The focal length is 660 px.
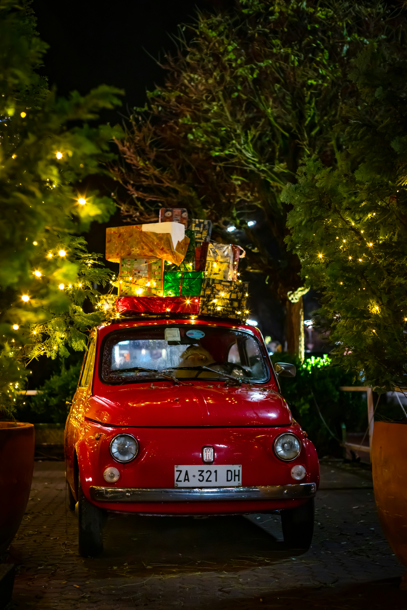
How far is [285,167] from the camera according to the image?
59.7 ft

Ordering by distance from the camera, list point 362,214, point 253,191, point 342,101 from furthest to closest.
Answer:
point 253,191, point 342,101, point 362,214

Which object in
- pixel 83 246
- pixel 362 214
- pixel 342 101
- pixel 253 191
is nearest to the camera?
pixel 362 214

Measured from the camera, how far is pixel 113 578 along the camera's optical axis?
4.59 m

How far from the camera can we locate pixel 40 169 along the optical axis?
3424 mm

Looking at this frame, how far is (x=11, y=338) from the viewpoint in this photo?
12.6 ft

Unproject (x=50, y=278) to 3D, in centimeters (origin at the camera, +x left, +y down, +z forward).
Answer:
(82, -14, 355)

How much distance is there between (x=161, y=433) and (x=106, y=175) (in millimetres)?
2096

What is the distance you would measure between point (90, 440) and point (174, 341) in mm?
1403

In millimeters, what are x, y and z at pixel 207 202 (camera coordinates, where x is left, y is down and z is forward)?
(-115, -3159, 20469)

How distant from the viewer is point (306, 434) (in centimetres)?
532

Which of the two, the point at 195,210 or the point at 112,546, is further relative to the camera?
the point at 195,210

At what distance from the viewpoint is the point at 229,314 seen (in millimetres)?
6668

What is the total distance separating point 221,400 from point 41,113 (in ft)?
8.80

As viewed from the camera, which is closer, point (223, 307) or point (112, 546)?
point (112, 546)

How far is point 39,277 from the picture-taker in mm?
3738

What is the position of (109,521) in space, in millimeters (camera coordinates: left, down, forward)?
(948, 2188, 6707)

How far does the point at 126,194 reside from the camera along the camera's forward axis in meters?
23.6

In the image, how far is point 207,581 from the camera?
450 centimetres

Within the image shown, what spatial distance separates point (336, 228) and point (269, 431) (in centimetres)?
161

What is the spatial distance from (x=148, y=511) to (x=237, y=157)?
14709 millimetres

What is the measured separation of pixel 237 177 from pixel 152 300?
13.2 metres
